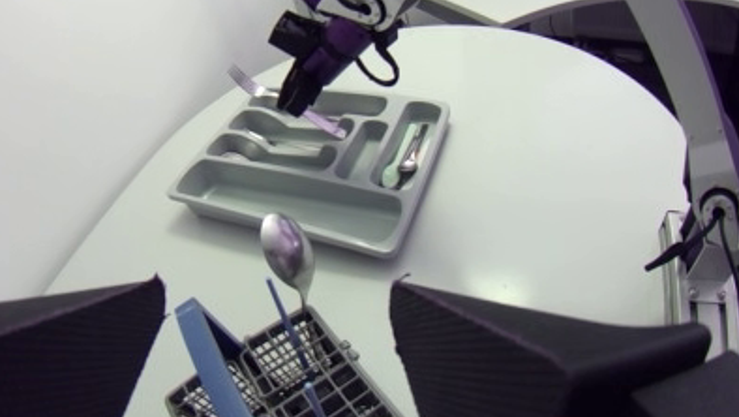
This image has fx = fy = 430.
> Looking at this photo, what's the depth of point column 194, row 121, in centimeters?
That's 83.7 centimeters.
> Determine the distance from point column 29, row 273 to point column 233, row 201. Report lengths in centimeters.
Close to 39.7 centimeters.
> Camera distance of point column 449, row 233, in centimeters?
51.3 centimeters, roughly.
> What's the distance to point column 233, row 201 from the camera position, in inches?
Around 24.9 inches.
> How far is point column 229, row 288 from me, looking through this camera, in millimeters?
Point column 229, row 288 sits about 519 millimeters away.
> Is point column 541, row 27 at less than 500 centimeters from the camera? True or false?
True.
